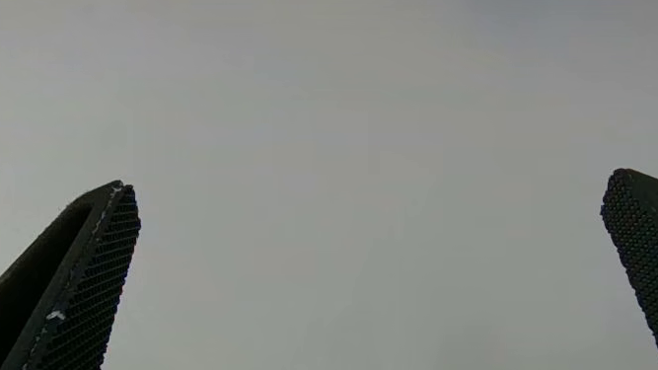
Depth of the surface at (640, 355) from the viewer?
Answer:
Approx. 24.2 centimetres.
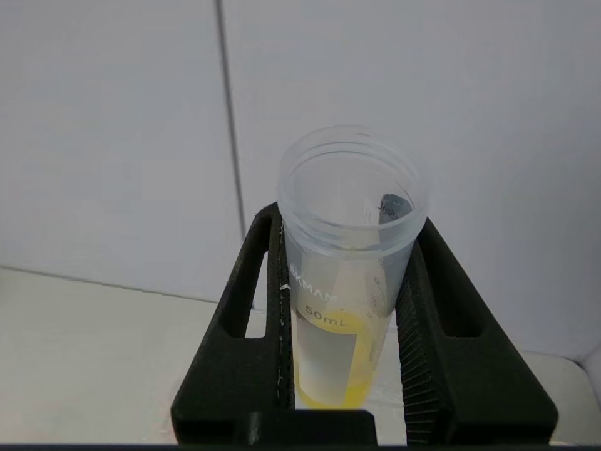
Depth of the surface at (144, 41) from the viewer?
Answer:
Approx. 28.7 centimetres.
